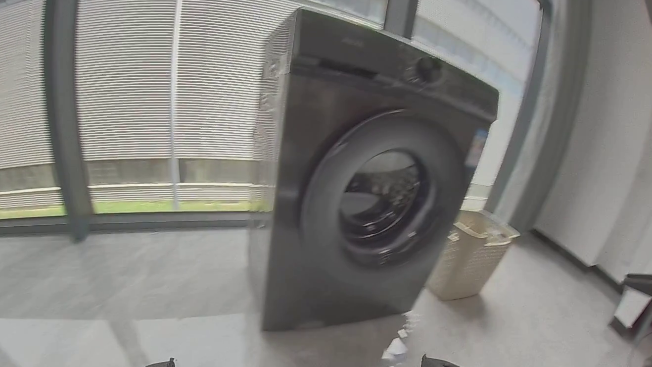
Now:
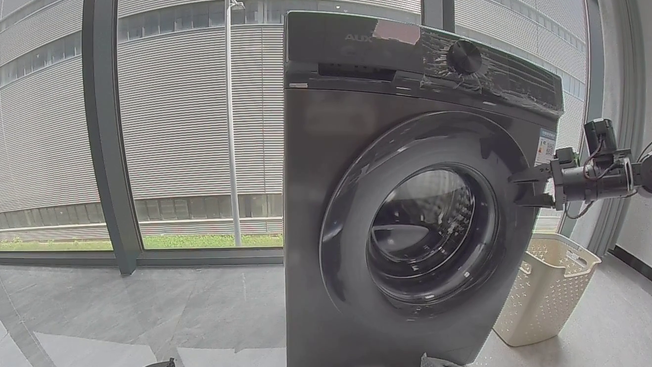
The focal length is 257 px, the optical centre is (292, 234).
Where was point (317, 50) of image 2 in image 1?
[320, 48]
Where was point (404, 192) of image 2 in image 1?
[366, 167]
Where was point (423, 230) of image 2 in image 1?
[375, 198]
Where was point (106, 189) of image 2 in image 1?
[59, 151]
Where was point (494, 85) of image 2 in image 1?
[448, 93]
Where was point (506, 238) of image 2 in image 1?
[441, 209]
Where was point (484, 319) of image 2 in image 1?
[420, 276]
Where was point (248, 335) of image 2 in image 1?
[215, 292]
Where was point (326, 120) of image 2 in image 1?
[318, 106]
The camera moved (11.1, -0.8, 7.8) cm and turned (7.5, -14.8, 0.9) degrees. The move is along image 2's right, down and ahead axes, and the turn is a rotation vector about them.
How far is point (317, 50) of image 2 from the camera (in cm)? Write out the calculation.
In image 1: (320, 48)
Lens distortion: too large to triangulate
Depth ≈ 32.5 cm
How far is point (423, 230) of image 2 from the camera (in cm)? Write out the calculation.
In image 1: (375, 198)
Lens distortion: too large to triangulate
Depth ≈ 52.7 cm
